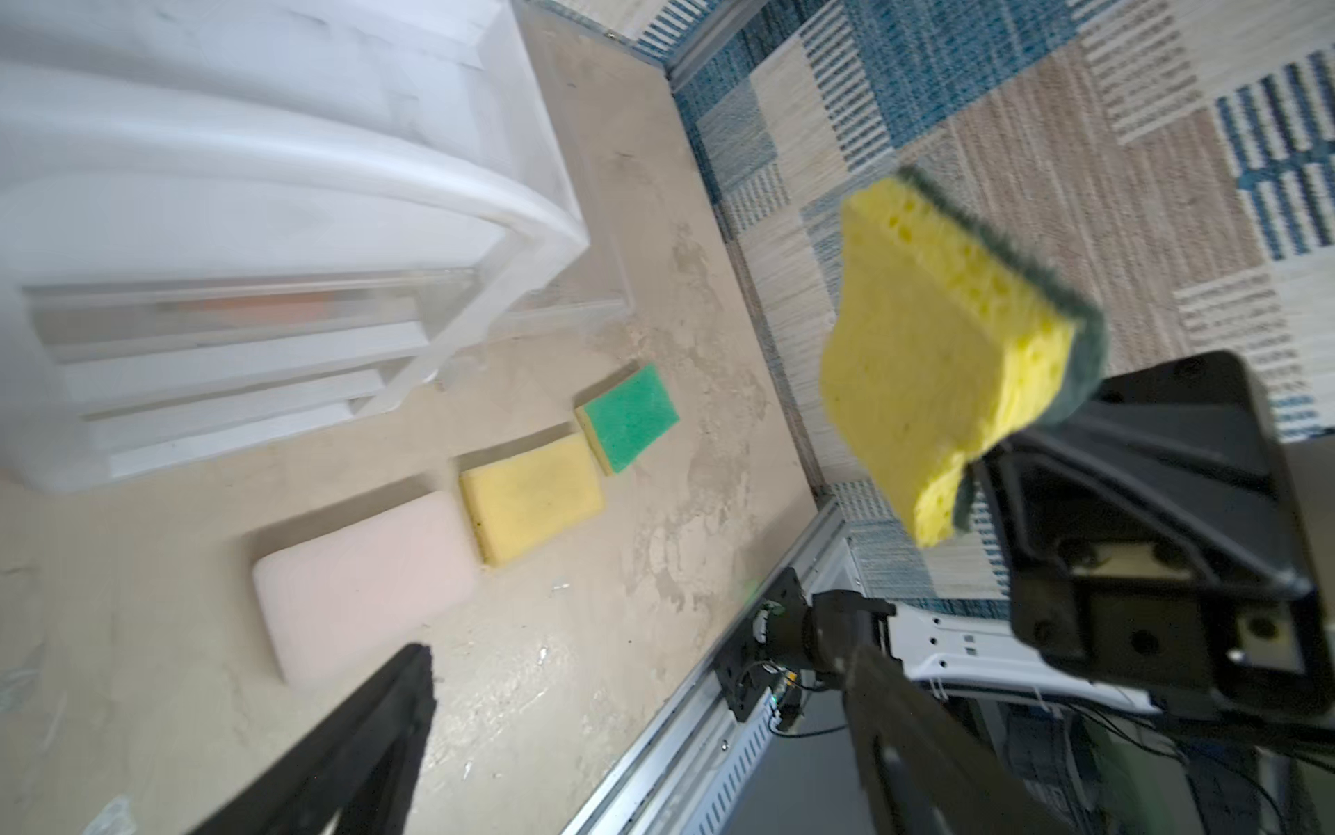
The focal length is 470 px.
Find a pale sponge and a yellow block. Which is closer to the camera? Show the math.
Pale sponge: at (354, 586), depth ≈ 28.0 cm
Yellow block: at (530, 494), depth ≈ 37.9 cm
Compare the depths: 28.0 < 37.9
Closer: pale sponge
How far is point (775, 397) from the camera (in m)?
0.73
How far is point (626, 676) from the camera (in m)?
0.42
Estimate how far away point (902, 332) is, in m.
0.13
